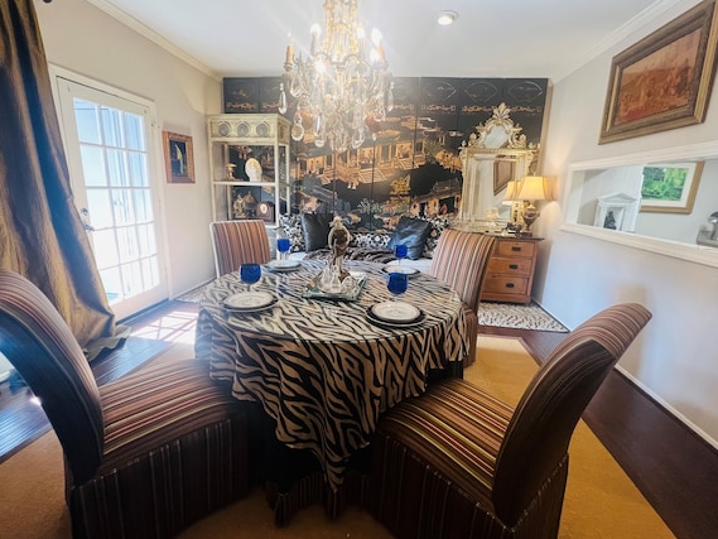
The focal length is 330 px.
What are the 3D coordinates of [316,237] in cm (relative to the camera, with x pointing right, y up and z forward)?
(-51, 38, 392)

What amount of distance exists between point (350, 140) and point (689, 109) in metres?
2.10

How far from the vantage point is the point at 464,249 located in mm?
2318

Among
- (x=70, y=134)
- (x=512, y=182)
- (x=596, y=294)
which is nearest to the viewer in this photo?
(x=70, y=134)

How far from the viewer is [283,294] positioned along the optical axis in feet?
5.29

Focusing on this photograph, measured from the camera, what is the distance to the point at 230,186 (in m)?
4.30

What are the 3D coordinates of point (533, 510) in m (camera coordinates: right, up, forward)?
(0.52, -0.72, 1.02)

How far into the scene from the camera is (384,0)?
2276mm

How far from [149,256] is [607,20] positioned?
4380 mm

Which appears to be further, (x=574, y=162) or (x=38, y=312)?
(x=574, y=162)

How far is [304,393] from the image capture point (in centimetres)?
120

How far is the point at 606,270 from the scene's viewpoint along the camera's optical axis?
2.68m

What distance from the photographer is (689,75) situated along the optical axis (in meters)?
1.96

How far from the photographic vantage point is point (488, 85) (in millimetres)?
3785

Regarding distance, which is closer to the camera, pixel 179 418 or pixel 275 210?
pixel 179 418

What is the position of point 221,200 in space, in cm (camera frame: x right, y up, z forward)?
(-178, 91, 428)

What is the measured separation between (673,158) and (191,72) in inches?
171

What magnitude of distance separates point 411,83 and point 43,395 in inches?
164

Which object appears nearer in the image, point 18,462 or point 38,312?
point 38,312

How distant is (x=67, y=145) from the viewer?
231 cm

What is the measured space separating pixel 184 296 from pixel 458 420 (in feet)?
10.9

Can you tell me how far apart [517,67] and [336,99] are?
264 cm

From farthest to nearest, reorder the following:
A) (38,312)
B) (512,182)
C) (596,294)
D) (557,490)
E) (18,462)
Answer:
(512,182), (596,294), (18,462), (557,490), (38,312)
